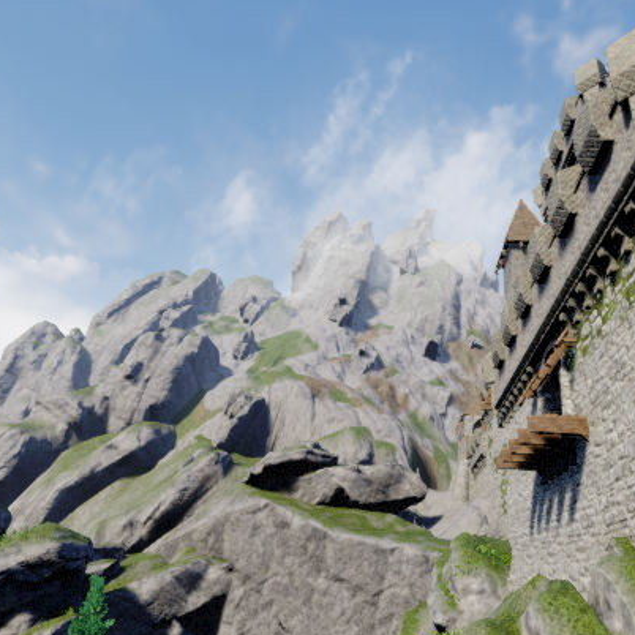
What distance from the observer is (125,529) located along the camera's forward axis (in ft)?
175

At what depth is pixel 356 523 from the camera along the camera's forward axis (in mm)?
46262

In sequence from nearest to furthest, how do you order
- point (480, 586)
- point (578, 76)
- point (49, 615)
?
point (480, 586)
point (578, 76)
point (49, 615)

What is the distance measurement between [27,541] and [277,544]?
63.4ft

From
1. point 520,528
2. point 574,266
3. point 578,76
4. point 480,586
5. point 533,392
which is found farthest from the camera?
point 578,76

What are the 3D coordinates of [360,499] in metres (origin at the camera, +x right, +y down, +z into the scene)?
(4.62, 18.80, 50.67)

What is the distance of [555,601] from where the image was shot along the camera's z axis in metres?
9.44

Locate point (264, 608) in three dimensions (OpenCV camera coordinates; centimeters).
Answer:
(-438, 2516, 4293)

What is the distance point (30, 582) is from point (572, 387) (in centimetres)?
3628

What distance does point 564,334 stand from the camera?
55.4ft

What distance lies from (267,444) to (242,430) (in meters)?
4.57

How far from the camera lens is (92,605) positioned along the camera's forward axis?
102ft

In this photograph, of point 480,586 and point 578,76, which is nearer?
point 480,586

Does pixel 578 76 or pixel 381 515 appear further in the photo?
pixel 381 515

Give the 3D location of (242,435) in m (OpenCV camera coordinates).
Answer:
(-10.70, 17.59, 75.03)

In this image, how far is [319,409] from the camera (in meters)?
78.2

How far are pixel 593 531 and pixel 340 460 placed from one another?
5205cm

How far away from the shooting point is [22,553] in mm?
34595

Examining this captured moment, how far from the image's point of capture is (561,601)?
30.8ft

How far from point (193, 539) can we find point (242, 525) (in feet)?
19.3

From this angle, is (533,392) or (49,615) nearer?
(533,392)

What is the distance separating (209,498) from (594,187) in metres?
56.3

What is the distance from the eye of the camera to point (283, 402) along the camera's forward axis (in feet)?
262
